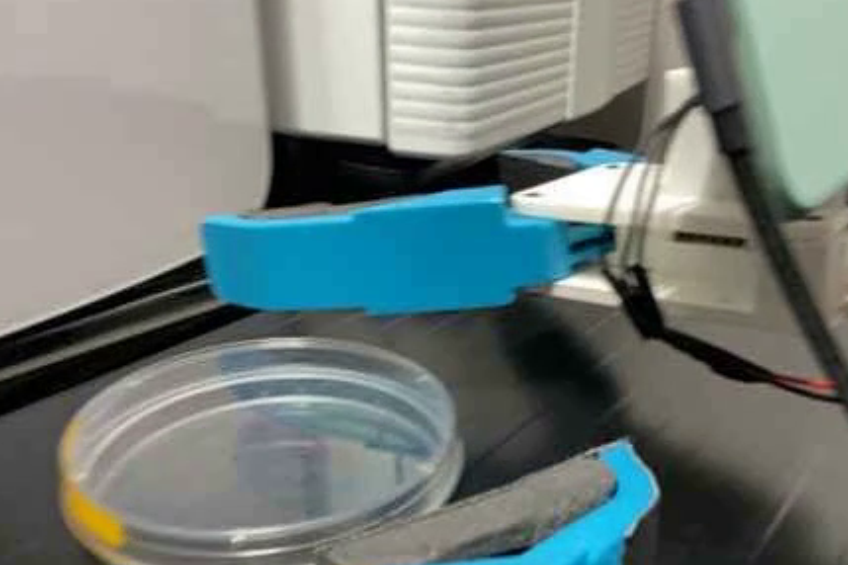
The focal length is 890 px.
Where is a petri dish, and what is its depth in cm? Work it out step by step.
Position in the image: (265, 455)
Endpoints: (62, 513), (457, 428)
Span in the image = √((457 - 62)² + (513 - 428)²) = 404 px
True span ≈ 8.9 cm
Depth = focal length × true span / span in the image = 890 × 8.9 / 404 = 19.6 cm
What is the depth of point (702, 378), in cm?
30.0
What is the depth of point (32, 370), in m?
0.292
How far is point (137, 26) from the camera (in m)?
0.302
